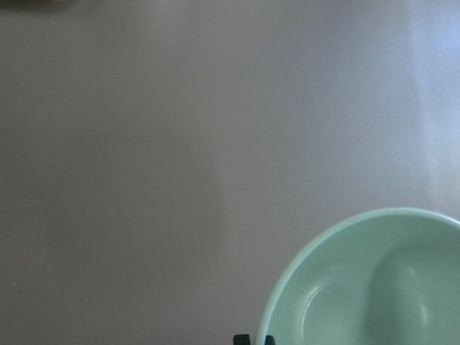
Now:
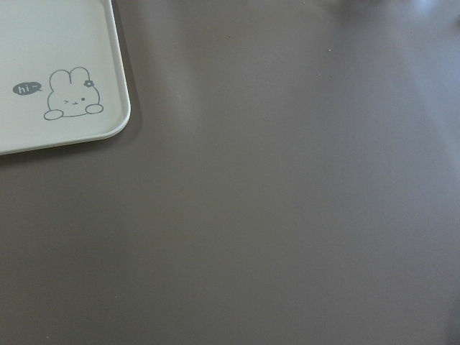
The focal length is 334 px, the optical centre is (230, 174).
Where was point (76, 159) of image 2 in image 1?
[46, 17]
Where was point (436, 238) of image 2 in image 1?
[411, 188]
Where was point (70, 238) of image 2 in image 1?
[32, 115]
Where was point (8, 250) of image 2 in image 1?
out of view
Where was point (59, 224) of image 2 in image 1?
[18, 95]
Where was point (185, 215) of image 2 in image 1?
[176, 116]
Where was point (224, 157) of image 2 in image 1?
[228, 59]
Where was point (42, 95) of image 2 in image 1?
out of view
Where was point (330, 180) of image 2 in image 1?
[331, 112]
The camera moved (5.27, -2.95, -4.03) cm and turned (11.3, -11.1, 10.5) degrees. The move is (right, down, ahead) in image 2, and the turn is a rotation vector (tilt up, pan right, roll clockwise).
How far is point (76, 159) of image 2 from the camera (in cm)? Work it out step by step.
Match in image 1: (46, 17)
Lens distortion: small
Corrected for the turn = (46, 17) rotated by (-11.3, 11.1, -10.5) degrees = (115, 126)
Parallax in x = 115 - 76 = 39 px
Pixels from centre = 115 - 230 = -115 px
Depth = (focal length * move right - pixels from centre * move ahead) / parallax = (334 * 5.27 - (-115) * (-4.03)) / 39 = (1760.18 - 463.45) / 39 = 1296.73 / 39 = 33.2 cm
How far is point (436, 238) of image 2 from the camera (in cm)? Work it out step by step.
Match in image 1: (411, 188)
Lens distortion: small
Corrected for the turn = (411, 188) rotated by (-11.3, 11.1, -10.5) degrees = (517, 216)
Parallax in x = 517 - 436 = 81 px
Pixels from centre = 517 - 230 = 287 px
Depth = (focal length * move right - pixels from centre * move ahead) / parallax = (334 * 5.27 - 287 * (-4.03)) / 81 = (1760.18 - (-1156.61)) / 81 = 2916.79 / 81 = 36.0 cm
